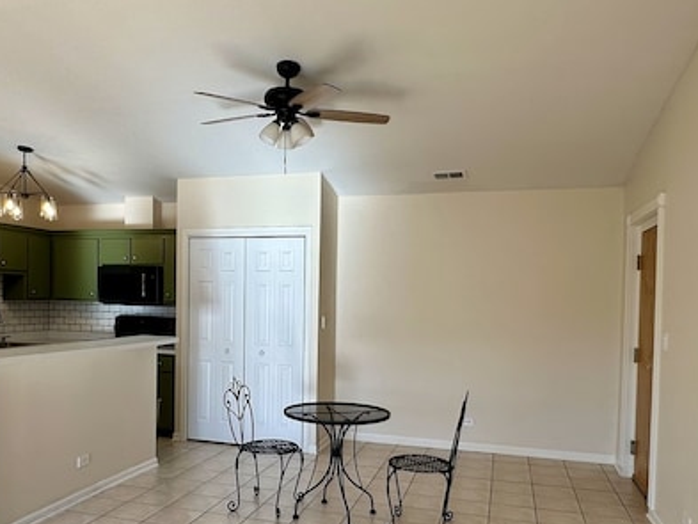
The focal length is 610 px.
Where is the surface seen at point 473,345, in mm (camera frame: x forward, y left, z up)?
(6046, -1187, -823)

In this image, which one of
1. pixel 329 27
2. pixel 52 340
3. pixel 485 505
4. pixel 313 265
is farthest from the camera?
pixel 52 340

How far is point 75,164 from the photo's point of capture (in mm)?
5804

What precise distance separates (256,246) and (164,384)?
1.74 meters

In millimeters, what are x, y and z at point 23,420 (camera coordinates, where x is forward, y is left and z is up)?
(3547, 2006, -974)

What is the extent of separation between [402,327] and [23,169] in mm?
3996

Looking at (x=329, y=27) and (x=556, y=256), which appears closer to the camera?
(x=329, y=27)

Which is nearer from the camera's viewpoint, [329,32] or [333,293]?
[329,32]

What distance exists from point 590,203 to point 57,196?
5.60 metres

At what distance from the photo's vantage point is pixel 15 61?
13.4ft

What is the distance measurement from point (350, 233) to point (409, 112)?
1.99 m

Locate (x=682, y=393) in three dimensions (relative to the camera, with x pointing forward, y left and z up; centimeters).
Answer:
(368, -191, -77)

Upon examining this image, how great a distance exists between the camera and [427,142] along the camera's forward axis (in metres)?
5.04

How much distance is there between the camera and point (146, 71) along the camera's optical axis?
415cm

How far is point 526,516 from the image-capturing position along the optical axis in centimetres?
424

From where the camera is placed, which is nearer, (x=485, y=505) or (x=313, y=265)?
(x=485, y=505)

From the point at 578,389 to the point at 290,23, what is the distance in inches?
164

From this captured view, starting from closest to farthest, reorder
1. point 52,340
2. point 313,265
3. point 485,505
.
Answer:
1. point 485,505
2. point 313,265
3. point 52,340

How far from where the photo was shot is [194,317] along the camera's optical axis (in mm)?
5895

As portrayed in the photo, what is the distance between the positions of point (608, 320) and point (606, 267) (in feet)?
1.59

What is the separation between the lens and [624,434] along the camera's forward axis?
550cm

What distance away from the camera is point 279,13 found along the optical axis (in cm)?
352

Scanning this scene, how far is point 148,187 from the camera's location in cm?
633
